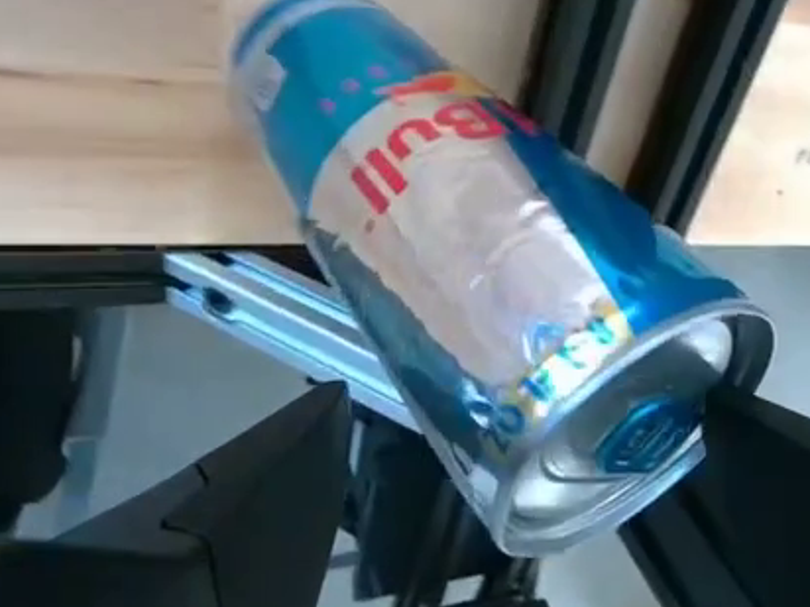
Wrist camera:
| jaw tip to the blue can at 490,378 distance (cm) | 3 |
